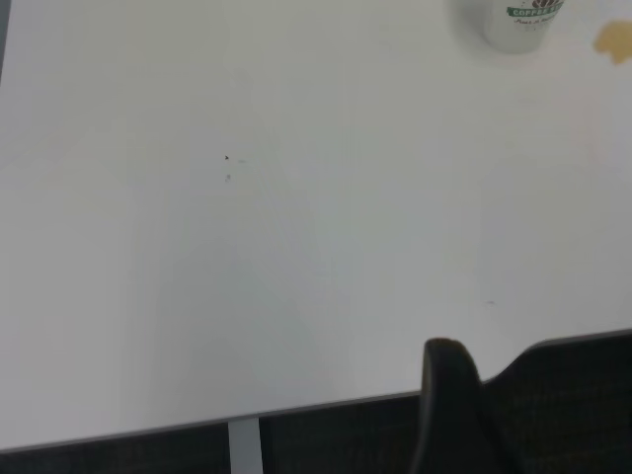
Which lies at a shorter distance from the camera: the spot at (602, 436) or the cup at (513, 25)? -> The cup at (513, 25) is the nearer one.
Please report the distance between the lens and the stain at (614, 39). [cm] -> 60.7 cm or so.
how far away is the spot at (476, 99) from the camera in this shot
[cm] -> Maybe 57.6 cm.
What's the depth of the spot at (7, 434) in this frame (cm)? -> Maybe 44.9 cm.
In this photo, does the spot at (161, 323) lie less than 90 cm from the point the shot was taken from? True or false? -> true
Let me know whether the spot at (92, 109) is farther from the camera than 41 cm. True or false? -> true
